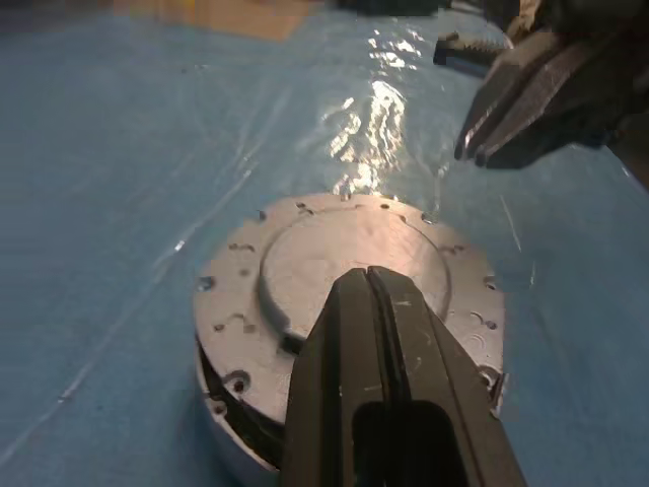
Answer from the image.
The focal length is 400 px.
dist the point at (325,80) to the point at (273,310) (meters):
0.343
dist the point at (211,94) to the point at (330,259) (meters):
0.267
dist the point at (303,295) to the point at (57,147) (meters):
0.216
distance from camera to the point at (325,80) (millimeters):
396
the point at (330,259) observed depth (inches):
4.7
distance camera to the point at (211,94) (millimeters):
331
